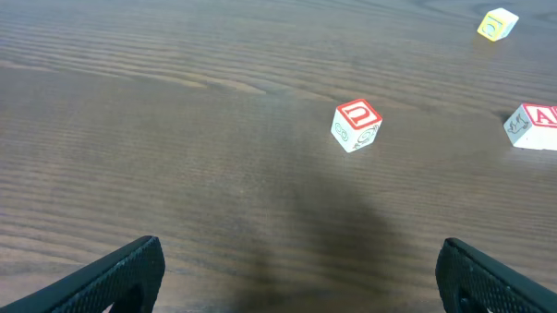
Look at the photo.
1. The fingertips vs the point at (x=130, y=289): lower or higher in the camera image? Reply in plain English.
In the camera image, the fingertips appear higher than the point at (x=130, y=289).
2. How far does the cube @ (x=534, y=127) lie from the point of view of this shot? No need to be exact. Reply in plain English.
11 inches from the camera.
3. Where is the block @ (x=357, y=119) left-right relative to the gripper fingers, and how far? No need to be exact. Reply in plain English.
That's 2 inches to the right.
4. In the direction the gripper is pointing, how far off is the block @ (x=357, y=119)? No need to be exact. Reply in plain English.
Estimated 7 inches.
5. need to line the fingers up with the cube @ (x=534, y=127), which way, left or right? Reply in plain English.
Right for the cube @ (x=534, y=127).
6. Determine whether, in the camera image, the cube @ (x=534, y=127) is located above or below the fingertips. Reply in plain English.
The cube @ (x=534, y=127) appears above the fingertips in the camera image.
